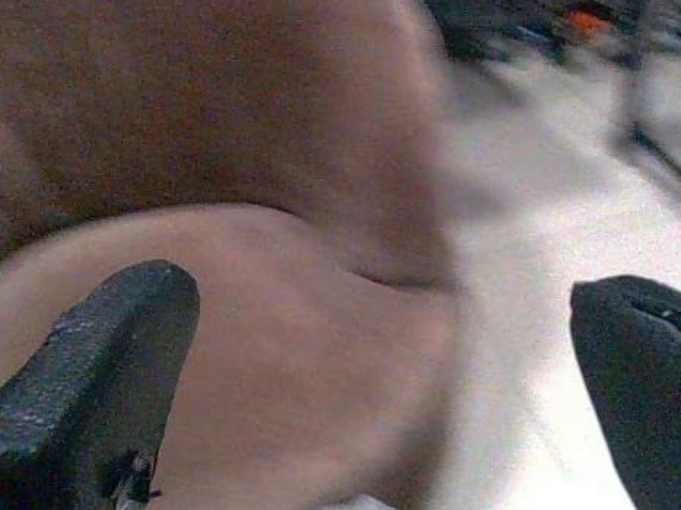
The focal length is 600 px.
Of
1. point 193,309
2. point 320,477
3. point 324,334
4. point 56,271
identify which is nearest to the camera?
point 193,309

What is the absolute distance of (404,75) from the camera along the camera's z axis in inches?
22.64

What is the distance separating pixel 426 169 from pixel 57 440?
534mm

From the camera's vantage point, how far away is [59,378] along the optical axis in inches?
2.55

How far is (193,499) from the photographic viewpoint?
526mm

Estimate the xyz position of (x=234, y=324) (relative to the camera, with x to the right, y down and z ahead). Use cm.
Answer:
(-11.6, 7.6, 65.3)

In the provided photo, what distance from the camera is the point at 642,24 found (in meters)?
1.217

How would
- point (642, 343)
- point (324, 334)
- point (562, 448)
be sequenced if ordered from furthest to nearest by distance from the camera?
point (562, 448) → point (324, 334) → point (642, 343)

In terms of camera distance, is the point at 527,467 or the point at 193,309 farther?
the point at 527,467

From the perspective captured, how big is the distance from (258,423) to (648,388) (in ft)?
1.691

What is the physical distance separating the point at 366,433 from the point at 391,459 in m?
0.038

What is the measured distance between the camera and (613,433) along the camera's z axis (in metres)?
0.091

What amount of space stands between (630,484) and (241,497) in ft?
1.611

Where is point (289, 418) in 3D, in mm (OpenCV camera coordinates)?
(-48, 155, 564)

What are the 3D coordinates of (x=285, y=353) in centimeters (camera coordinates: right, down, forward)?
(-5.7, 10.2, 61.7)

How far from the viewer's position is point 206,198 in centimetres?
87.0

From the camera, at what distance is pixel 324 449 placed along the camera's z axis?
54.9cm

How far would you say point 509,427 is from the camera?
94.7 cm

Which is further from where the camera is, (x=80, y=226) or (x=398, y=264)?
(x=80, y=226)

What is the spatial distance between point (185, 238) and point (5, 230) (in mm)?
286

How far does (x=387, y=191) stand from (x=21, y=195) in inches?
22.39

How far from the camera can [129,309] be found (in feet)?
0.255

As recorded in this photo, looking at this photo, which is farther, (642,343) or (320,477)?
(320,477)
